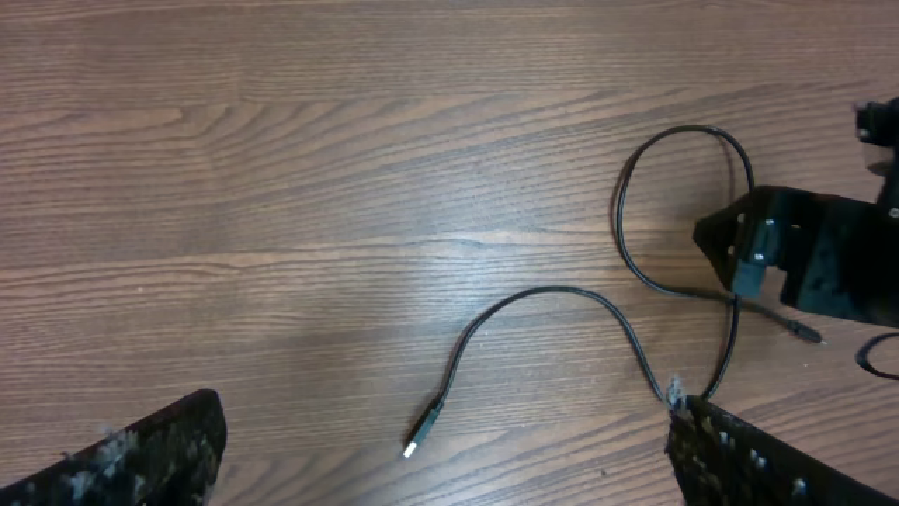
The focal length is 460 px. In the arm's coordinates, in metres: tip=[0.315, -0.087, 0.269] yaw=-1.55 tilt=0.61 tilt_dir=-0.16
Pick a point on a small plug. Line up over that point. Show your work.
Small plug: pixel (429, 416)
Going straight down, the gripper lands at: (406, 344)
Offset right in the picture: about 0.018 m
Offset up in the picture: about -0.056 m
Picture right, in the arm's axes = (cos(yaw), sin(yaw)) = (cos(-1.55), sin(-1.55)) = (0.021, -1.000)
Picture up, in the arm's axes = (-sin(yaw), cos(yaw)) = (1.000, 0.021)
Move = offset right * picture right + offset up * picture up = 0.018 * (0.021, -1.000) + (-0.056) * (1.000, 0.021) = (-0.056, -0.019) m
Target = tip + move = (0.315, -0.087) + (-0.056, -0.019) = (0.259, -0.106) m
Length of the move = sqrt((-0.056)^2 + (-0.019)^2) = 0.059 m
Lined up to begin with (within 0.02 m)? 0.059 >= 0.02, so no
